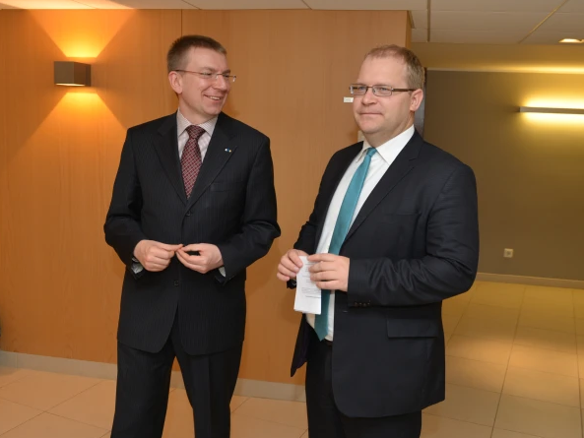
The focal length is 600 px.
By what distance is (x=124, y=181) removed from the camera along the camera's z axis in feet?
8.51

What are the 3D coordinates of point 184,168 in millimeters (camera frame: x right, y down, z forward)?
(-451, -212, 2543)

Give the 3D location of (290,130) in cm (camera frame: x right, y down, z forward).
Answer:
(-1, -59, 401)

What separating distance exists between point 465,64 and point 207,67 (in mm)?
5455

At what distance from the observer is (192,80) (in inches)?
98.9

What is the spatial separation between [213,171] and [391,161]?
809 mm

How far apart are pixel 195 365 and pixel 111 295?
2.09 m

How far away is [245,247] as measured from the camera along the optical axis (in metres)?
2.49

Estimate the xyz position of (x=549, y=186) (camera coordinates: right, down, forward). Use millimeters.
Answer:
(3354, -424, 7684)

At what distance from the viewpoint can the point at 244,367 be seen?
4253 mm

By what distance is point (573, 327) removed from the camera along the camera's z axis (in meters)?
6.15

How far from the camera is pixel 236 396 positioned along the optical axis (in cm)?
428

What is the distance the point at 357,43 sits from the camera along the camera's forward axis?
3809 mm

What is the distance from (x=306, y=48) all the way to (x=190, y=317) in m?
2.15

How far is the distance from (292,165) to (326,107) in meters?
0.45

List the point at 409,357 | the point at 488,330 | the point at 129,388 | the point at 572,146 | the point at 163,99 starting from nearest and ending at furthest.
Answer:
the point at 409,357 < the point at 129,388 < the point at 163,99 < the point at 488,330 < the point at 572,146

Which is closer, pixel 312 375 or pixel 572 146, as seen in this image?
pixel 312 375

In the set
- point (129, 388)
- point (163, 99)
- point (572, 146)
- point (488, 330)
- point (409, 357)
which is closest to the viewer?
point (409, 357)

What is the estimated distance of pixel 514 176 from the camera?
7.79 meters

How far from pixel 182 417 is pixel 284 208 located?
1505mm

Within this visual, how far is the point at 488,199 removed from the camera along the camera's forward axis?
7921 millimetres

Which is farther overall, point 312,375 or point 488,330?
point 488,330

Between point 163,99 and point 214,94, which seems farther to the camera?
point 163,99
